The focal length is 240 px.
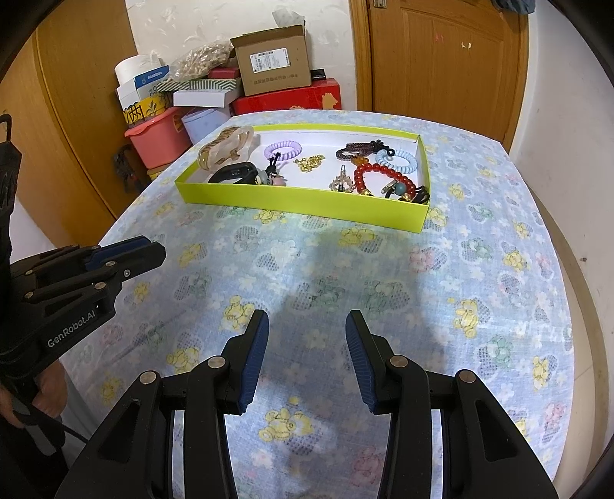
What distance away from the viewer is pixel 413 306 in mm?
154

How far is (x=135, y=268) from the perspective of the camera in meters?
0.126

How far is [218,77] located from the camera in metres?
0.595

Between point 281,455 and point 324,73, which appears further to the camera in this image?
point 324,73

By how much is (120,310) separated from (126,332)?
3.1 cm

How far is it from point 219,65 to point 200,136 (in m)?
0.279

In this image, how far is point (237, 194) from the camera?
0.226 m

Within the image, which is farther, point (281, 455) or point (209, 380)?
point (281, 455)

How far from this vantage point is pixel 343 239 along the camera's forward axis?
199mm

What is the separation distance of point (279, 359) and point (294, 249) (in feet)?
0.301

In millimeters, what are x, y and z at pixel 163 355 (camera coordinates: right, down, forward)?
(-112, 77, 150)

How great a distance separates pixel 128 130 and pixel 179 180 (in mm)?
763

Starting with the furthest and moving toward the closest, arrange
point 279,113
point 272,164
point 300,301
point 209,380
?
point 279,113, point 272,164, point 300,301, point 209,380

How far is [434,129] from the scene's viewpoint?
32.6 cm

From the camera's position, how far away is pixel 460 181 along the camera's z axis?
23.4 cm

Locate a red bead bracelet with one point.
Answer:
(378, 175)

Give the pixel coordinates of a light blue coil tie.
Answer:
(397,161)

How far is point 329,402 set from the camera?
0.123 m

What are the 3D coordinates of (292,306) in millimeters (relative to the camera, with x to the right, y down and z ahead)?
(-10, 35, 167)

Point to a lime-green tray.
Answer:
[299,200]
